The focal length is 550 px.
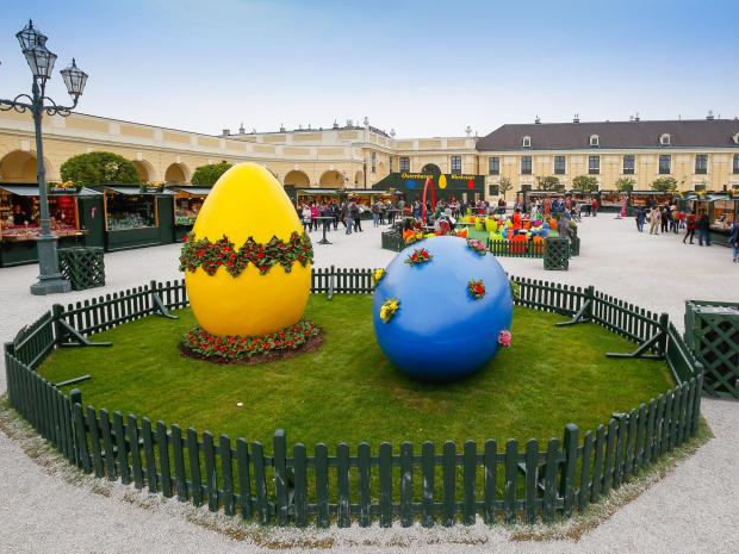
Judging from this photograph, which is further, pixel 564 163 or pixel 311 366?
pixel 564 163

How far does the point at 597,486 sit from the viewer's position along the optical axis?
513cm

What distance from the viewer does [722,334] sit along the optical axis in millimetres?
7533

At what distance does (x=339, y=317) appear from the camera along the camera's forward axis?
1185cm

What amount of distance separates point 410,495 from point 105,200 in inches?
898

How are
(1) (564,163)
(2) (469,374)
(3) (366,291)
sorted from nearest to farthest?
1. (2) (469,374)
2. (3) (366,291)
3. (1) (564,163)

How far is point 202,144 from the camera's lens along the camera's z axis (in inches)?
1894

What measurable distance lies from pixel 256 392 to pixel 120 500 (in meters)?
2.60

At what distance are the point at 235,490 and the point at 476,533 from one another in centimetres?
235

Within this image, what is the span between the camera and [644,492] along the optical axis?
5.32 metres

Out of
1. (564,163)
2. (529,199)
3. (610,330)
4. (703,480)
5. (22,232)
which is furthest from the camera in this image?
(564,163)

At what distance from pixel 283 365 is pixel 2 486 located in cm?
409

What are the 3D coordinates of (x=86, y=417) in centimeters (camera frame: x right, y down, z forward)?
(-296, 147, 563)

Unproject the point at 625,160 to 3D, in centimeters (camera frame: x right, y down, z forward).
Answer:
(3568, -1632, 7708)

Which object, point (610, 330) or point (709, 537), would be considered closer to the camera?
point (709, 537)

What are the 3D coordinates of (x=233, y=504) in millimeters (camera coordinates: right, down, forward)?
(-1241, 2067, 4924)

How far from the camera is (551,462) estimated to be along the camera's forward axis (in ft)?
15.9

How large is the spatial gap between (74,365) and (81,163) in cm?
2654

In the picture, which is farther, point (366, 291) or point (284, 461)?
point (366, 291)

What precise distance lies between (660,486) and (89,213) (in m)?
23.4

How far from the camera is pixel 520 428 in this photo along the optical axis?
6538 mm

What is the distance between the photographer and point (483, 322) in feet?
23.6

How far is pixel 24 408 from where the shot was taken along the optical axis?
22.2 feet
